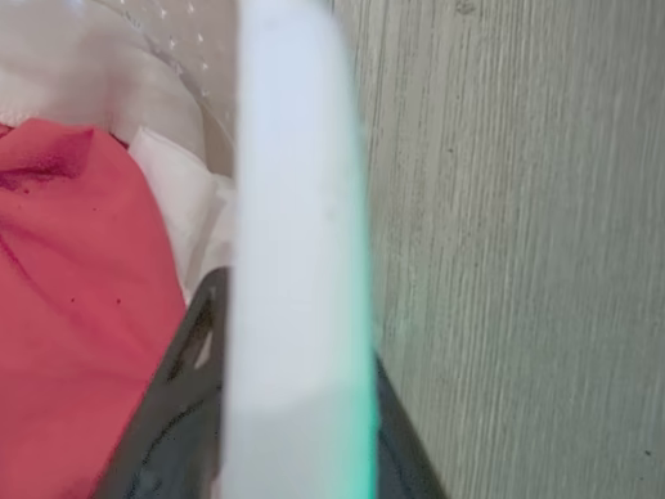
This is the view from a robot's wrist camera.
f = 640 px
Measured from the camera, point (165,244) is 165 mm away.
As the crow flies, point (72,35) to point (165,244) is 64 mm.
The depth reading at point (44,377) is 161 mm.
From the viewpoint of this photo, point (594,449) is 224 mm away.
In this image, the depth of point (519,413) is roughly 224 mm.
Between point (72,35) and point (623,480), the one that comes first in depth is point (72,35).
